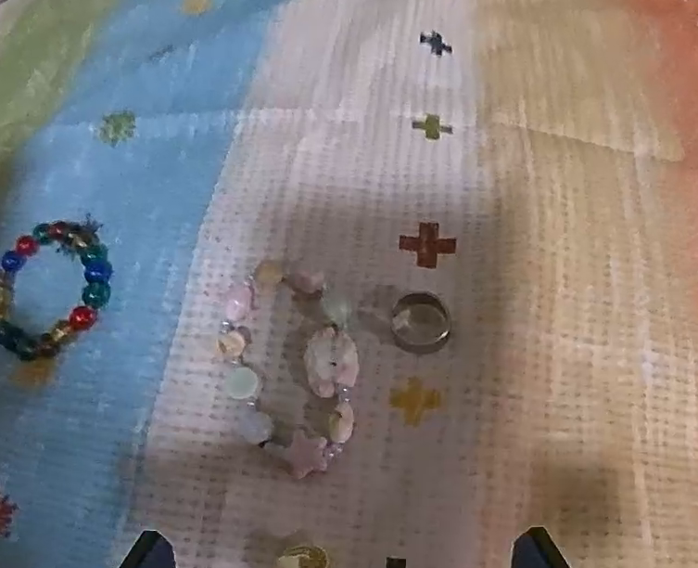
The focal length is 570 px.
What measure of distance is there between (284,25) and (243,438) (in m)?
0.212

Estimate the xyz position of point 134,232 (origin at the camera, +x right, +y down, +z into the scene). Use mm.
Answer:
(-85, -23, 217)

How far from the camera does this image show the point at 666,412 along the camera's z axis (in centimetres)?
16.7

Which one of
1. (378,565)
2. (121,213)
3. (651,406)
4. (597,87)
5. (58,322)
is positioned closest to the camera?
(378,565)

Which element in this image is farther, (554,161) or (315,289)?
(554,161)

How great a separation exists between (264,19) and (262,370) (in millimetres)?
199

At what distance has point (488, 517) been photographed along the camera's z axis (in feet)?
0.500

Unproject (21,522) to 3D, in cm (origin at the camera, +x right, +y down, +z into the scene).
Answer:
(-11.4, 7.6, 16.0)

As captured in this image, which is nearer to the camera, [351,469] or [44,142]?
[351,469]

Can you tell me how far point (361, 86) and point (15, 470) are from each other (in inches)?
8.25

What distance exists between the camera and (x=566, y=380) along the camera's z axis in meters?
0.174

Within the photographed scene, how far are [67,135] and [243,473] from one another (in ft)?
0.638

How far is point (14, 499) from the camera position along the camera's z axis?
164 mm

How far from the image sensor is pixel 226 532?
0.156 meters

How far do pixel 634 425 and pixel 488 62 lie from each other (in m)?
0.176

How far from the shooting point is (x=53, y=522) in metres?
0.160

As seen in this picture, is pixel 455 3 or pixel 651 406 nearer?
pixel 651 406

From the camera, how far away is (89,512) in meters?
0.162

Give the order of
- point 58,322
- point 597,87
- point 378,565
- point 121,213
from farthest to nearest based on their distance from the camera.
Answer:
point 597,87 > point 121,213 > point 58,322 > point 378,565

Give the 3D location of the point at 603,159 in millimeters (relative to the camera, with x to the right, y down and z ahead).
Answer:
(105, -56, 220)

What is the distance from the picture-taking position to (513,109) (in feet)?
0.771

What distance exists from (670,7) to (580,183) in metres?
0.198

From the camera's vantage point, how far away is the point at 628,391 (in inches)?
6.75
